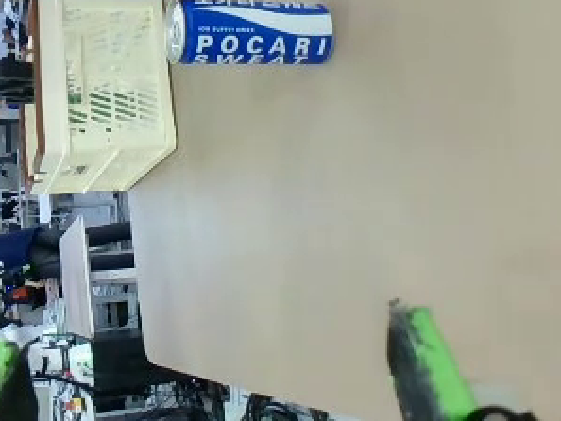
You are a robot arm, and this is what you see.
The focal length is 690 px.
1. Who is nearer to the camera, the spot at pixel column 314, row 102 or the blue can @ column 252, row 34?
The blue can @ column 252, row 34.
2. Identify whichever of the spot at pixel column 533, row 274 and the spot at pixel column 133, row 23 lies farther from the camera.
The spot at pixel column 133, row 23.
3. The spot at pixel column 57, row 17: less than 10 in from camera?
No.
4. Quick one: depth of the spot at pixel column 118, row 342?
About 123.6 in.
